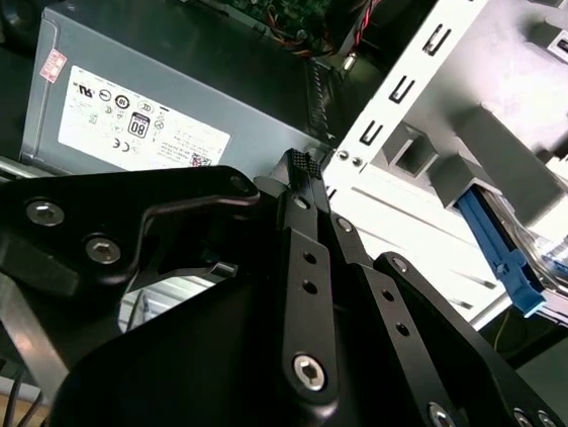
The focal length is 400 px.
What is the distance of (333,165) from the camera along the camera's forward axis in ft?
0.605

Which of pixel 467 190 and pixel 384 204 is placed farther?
pixel 384 204

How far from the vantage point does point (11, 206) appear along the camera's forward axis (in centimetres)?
7.0

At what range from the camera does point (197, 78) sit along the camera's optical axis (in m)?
0.179

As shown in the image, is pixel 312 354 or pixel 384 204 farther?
pixel 384 204

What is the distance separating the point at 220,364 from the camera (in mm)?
68

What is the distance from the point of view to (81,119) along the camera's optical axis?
0.189 meters

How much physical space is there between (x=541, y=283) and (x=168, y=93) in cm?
24.9

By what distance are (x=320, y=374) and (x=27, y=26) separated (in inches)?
14.07

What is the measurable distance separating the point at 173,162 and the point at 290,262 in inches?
5.18

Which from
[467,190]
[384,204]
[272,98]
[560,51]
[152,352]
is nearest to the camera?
[152,352]

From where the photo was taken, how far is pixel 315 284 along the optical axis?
0.087m

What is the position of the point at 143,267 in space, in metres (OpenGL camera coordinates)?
(-0.033, -0.013, -0.092)

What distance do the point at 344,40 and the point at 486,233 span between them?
21.2cm

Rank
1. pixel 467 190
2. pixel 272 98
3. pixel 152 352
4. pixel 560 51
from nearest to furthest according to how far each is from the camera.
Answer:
pixel 152 352, pixel 272 98, pixel 560 51, pixel 467 190

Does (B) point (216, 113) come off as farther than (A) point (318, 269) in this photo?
Yes

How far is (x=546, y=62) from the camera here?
0.317m

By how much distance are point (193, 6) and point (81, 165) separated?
0.139 m

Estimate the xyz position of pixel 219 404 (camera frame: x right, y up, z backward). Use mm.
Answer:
(-10, -29, -62)

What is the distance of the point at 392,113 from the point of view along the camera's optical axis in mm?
169

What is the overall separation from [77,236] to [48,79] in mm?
144

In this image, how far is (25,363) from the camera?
0.247 feet

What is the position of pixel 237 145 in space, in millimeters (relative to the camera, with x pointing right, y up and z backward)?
(-23, 34, -196)
